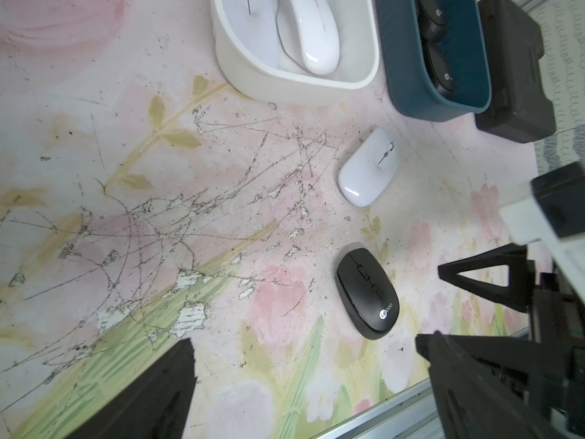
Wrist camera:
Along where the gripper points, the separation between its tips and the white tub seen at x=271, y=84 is 17.3 cm.
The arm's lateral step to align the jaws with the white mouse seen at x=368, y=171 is 6.4 cm right.
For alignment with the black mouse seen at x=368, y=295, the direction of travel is right.
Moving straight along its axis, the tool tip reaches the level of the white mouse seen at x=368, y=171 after 21.5 cm.
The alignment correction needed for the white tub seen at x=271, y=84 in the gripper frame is 3.6 cm left and 8.5 cm up.
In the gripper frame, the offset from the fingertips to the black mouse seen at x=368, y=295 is 6.0 cm right, 10.5 cm down and 13.8 cm forward.
